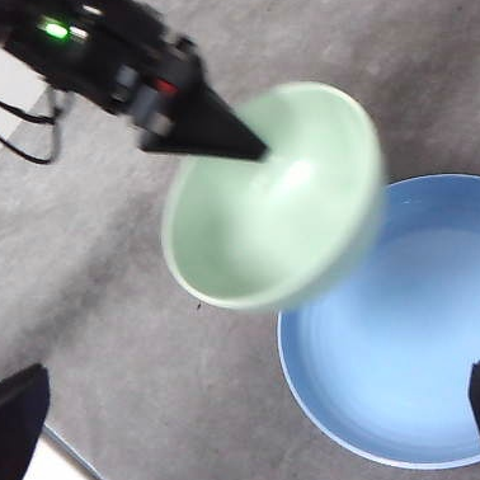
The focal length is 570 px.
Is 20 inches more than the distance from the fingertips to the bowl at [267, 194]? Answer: yes
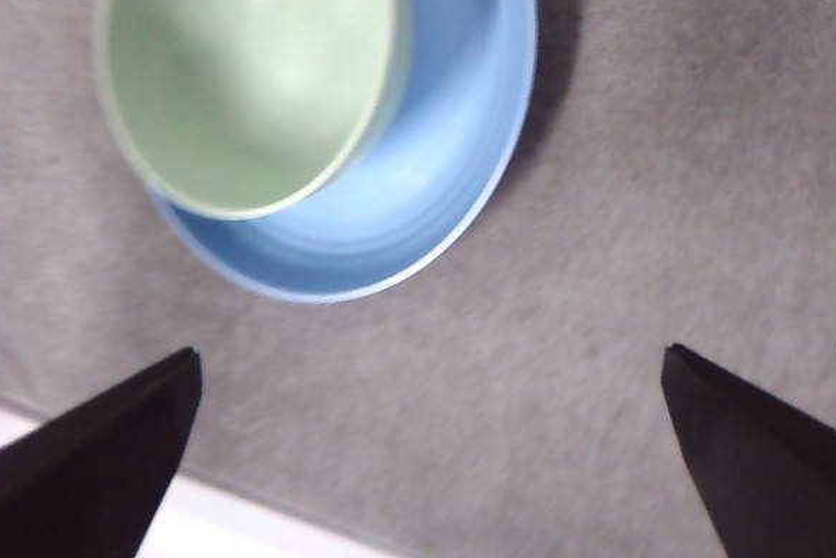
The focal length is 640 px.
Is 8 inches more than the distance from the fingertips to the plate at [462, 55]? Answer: yes
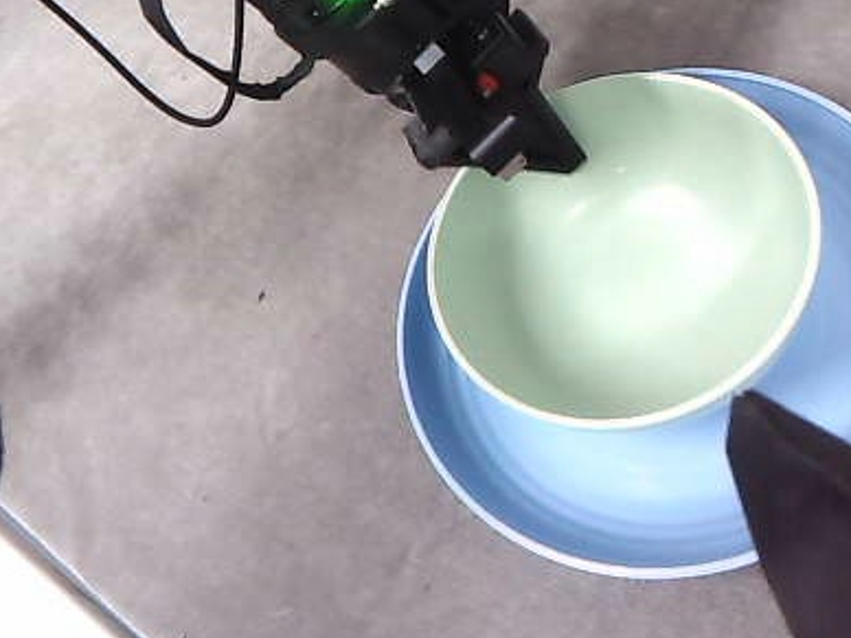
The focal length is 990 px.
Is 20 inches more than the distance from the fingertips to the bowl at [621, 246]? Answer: yes
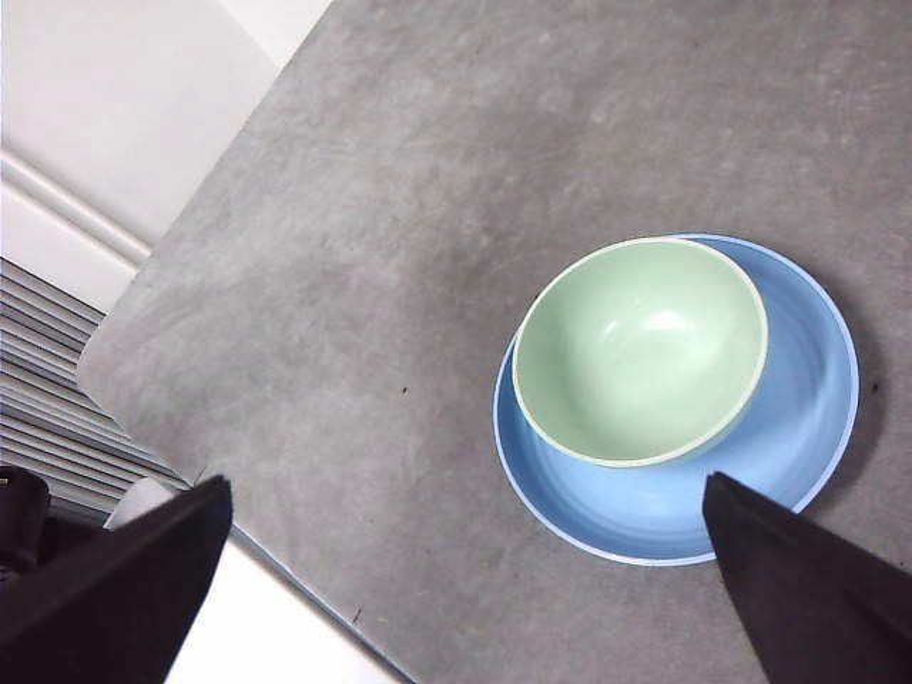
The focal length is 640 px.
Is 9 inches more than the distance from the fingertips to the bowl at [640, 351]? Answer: no
